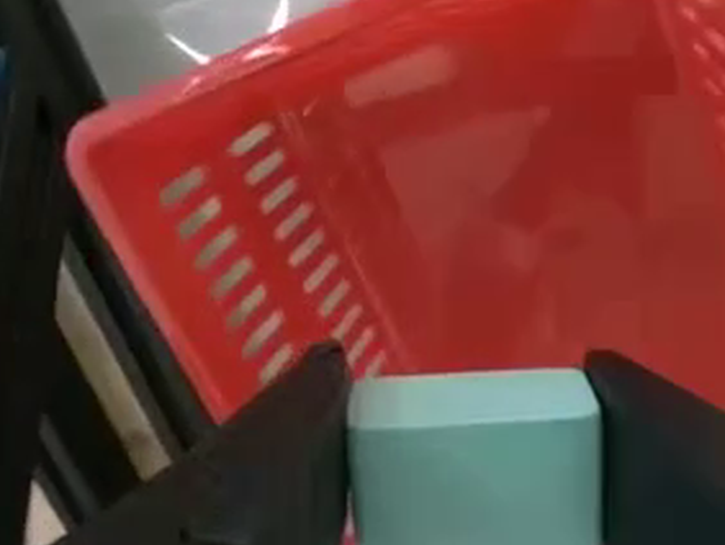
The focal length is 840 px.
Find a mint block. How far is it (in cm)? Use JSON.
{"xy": [474, 500], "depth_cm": 9.1}
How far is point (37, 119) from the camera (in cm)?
19.9
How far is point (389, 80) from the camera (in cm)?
20.1
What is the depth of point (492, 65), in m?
0.192
